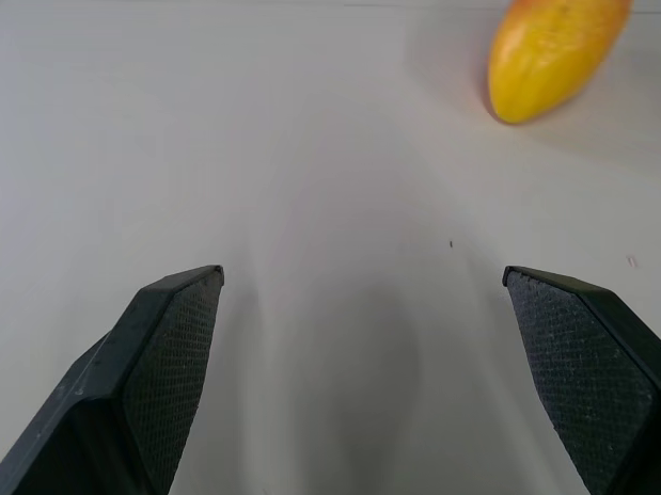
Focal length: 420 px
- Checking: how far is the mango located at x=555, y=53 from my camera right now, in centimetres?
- 17 centimetres.
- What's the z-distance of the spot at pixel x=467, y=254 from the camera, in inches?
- 6 inches.
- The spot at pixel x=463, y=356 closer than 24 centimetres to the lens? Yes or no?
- Yes.
